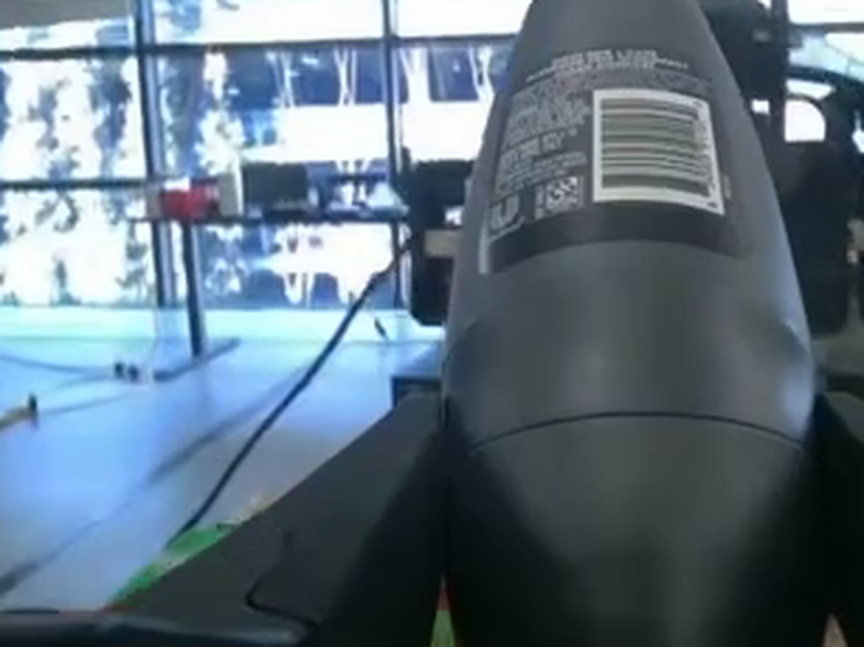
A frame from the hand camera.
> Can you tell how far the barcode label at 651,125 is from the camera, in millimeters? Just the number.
113
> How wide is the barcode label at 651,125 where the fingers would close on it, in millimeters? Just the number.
15
